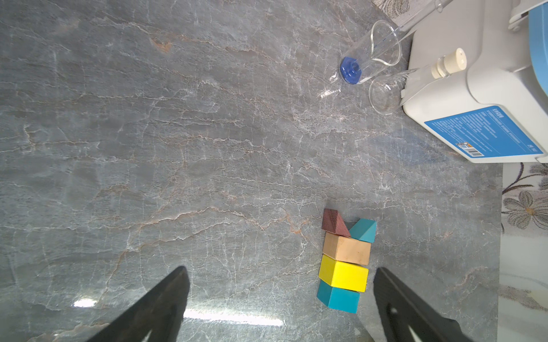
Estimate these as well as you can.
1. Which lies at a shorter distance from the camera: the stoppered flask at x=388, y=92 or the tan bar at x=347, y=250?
That's the tan bar.
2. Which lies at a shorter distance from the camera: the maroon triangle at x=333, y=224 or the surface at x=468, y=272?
That's the maroon triangle at x=333, y=224.
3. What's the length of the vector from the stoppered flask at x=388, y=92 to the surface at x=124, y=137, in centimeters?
Looks like 40.2 cm.
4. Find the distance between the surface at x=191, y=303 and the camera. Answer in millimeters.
199 mm or so.
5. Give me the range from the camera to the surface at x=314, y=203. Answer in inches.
The surface at x=314, y=203 sits about 10.7 in away.
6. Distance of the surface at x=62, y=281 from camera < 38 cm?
Yes.
